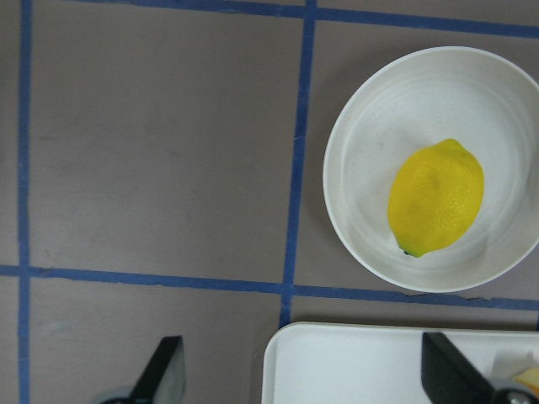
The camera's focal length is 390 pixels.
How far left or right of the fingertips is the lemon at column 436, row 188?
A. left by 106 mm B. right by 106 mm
B
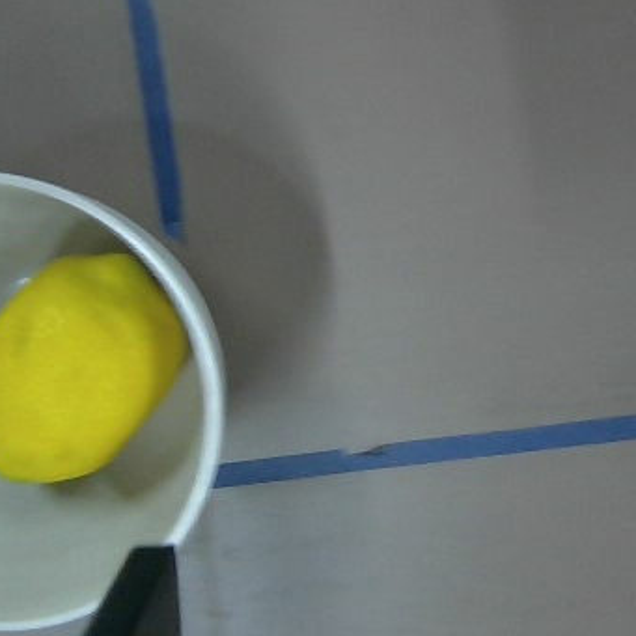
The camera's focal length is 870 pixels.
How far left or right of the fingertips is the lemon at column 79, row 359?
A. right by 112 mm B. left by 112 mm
B
